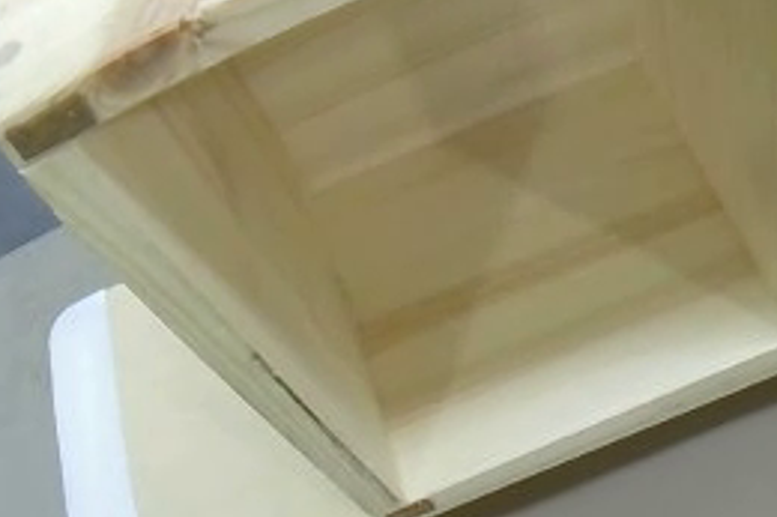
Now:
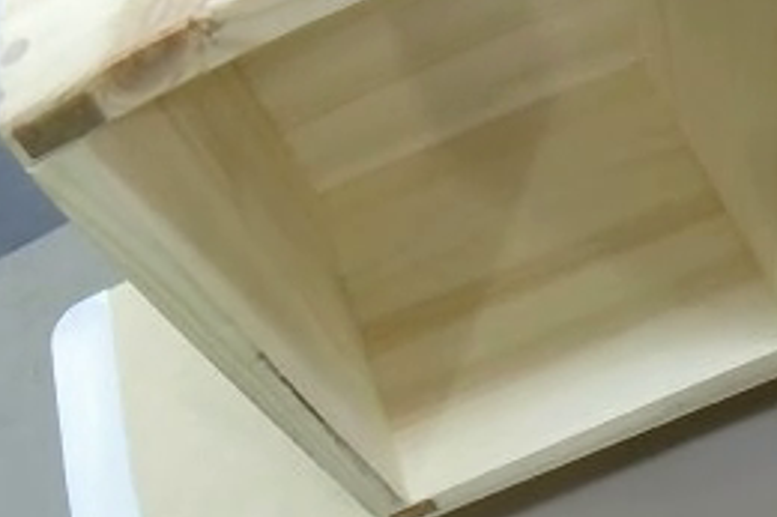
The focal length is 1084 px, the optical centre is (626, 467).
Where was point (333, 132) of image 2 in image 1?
[329, 132]
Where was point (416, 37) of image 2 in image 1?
[412, 36]
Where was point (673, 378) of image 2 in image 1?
[670, 376]
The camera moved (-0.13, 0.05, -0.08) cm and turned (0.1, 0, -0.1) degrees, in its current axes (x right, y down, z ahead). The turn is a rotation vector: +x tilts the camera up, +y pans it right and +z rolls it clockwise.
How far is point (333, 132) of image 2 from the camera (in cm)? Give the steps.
Match in image 1: (329, 132)
Lens distortion: too large to triangulate
Depth ≈ 50.9 cm
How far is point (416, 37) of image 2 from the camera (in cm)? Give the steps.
Match in image 1: (412, 36)
Lens distortion: too large to triangulate
Depth ≈ 47.8 cm
